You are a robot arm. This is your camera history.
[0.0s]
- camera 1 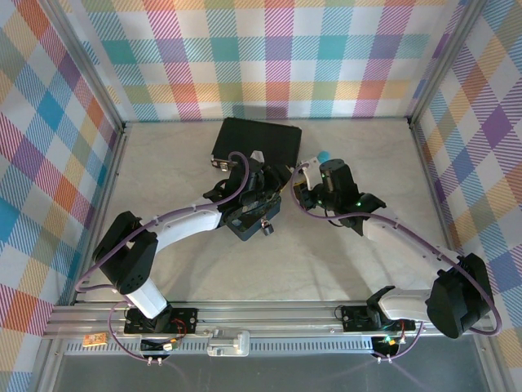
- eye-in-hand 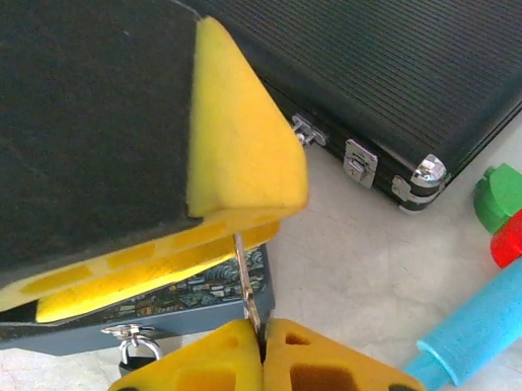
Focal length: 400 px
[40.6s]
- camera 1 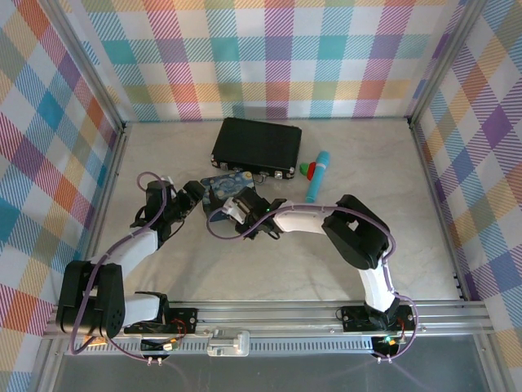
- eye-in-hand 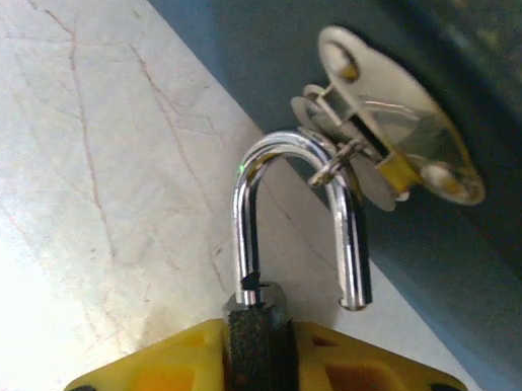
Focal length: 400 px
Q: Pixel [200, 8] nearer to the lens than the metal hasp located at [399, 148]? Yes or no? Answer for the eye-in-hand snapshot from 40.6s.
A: No.
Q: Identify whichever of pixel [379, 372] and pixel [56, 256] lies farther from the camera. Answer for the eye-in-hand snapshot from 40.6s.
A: pixel [56, 256]
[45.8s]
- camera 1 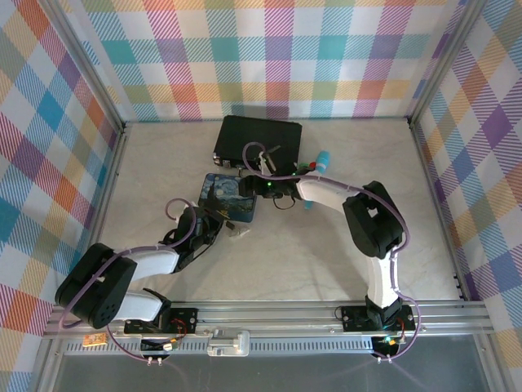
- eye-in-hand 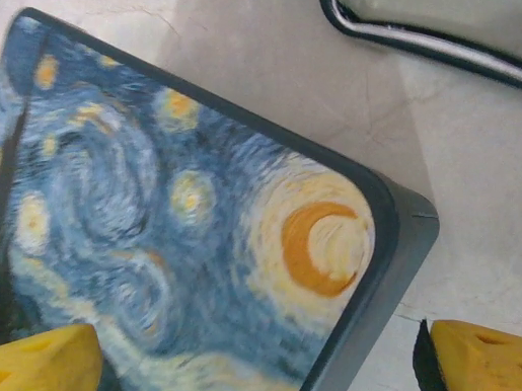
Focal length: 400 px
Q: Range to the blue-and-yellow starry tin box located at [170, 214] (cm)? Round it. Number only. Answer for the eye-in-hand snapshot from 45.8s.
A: 11
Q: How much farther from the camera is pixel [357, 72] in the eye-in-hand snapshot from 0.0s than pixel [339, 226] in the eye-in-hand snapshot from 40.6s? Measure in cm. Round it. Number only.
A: 22
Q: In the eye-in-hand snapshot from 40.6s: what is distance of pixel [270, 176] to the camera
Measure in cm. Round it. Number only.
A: 10
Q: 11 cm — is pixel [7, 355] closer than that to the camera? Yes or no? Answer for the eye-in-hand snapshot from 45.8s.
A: Yes.
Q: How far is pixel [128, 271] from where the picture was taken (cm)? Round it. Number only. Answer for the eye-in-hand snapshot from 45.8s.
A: 11
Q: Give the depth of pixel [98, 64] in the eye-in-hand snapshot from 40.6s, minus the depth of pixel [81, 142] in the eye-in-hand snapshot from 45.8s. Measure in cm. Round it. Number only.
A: -3
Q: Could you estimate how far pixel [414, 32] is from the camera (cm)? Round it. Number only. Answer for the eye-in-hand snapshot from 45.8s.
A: 14
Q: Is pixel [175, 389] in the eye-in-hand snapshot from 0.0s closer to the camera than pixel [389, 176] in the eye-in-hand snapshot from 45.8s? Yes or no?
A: Yes.
